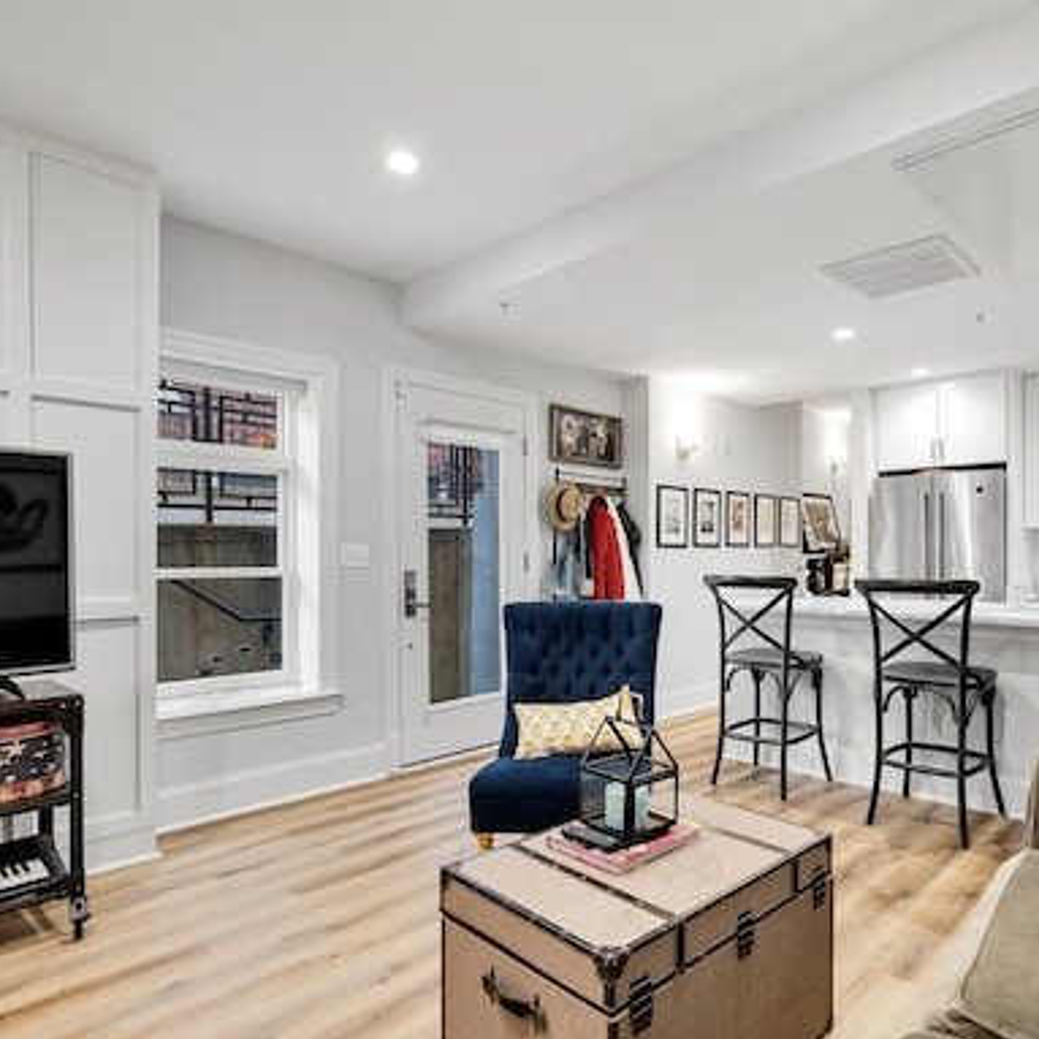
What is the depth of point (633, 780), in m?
1.79
